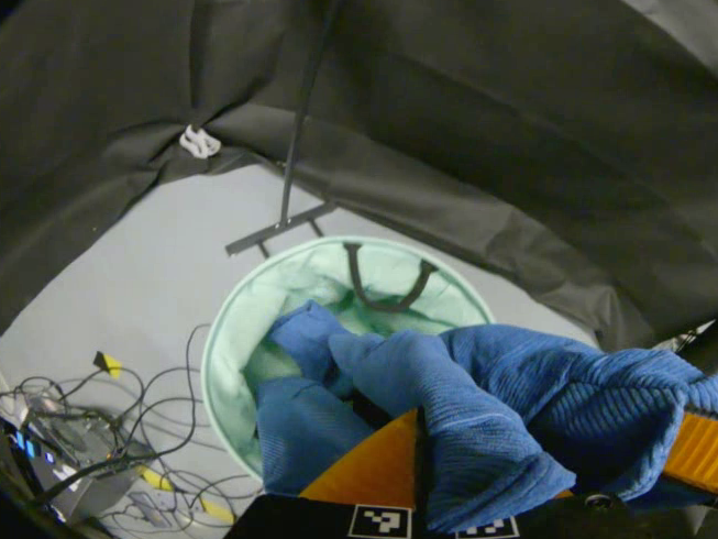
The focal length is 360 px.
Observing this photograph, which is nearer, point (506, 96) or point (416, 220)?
point (506, 96)

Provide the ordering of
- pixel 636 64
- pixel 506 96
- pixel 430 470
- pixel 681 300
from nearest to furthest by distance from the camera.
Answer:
pixel 430 470 → pixel 636 64 → pixel 506 96 → pixel 681 300

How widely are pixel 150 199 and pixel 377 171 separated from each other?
2.034 ft

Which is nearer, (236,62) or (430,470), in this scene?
(430,470)

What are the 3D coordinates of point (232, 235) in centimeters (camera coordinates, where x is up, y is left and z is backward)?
(8.9, 31.2, -81.8)

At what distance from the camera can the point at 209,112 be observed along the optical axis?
778mm

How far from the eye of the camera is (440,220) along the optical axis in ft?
2.774

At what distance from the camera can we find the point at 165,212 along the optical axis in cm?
80.5

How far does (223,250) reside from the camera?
0.793 meters

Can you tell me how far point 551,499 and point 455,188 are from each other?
0.823m

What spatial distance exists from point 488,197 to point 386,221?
10.67 inches

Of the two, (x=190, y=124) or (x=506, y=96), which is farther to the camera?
(x=190, y=124)

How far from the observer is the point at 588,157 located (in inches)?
21.87

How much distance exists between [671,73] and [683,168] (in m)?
0.239

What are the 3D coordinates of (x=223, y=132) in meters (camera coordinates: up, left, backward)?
(0.407, 0.386, -0.843)

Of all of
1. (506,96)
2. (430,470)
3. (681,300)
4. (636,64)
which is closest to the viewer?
(430,470)

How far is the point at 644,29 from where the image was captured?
0.275 m

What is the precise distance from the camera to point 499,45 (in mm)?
453

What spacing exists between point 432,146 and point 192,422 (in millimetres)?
836

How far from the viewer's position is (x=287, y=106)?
80.2 centimetres

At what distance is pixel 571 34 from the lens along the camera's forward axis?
0.364 meters

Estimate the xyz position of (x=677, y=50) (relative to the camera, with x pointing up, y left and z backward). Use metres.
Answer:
(0.403, -0.465, -0.265)
